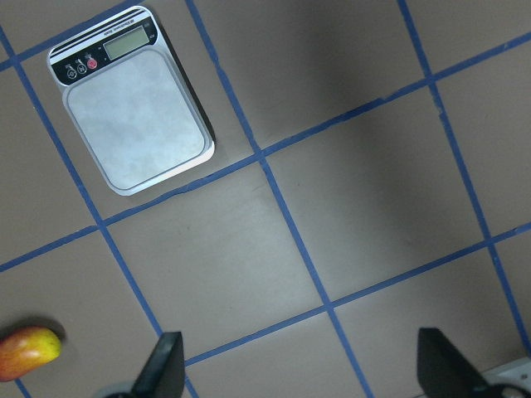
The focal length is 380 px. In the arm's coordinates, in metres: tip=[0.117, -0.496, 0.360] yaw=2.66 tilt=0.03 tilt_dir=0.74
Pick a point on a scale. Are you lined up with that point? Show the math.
Scale: pixel (133, 107)
Spot straight below the gripper: (281, 203)
Error right in the picture ≈ -0.179 m
Error up in the picture ≈ 0.130 m
Picture right, in the arm's axes = (cos(yaw), sin(yaw)) = (cos(2.66), sin(2.66)) = (-0.886, 0.463)
Picture up, in the arm's axes = (-sin(yaw), cos(yaw)) = (-0.463, -0.886)
Move = error right * picture right + error up * picture up = -0.179 * (-0.886, 0.463) + 0.130 * (-0.463, -0.886) = (0.098, -0.198) m
New position = tip + move = (0.117, -0.496) + (0.098, -0.198) = (0.215, -0.694) m
Distance to move = sqrt(0.098^2 + (-0.198)^2) = 0.221 m
Lined up (within 0.02 m)? 0.221 >= 0.02, so no
